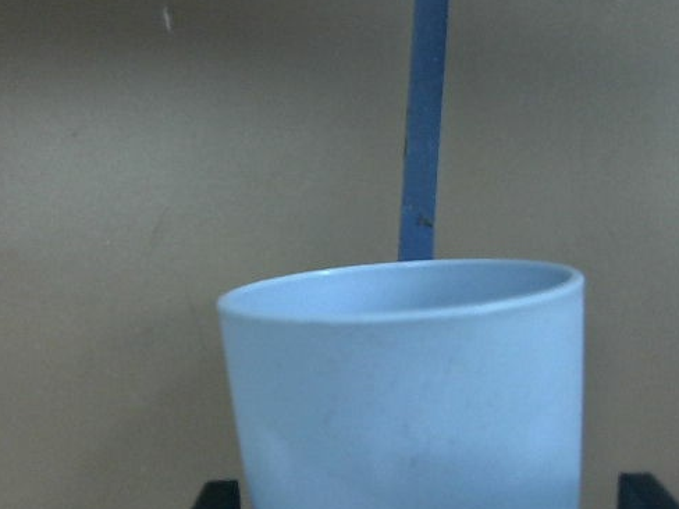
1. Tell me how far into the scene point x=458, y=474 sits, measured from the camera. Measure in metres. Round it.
0.12
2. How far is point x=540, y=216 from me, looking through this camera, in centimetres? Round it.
19
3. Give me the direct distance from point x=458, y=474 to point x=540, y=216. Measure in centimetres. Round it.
9
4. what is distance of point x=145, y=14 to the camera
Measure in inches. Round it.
7
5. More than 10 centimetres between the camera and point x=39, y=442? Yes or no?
Yes.
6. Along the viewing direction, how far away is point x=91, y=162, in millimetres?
181
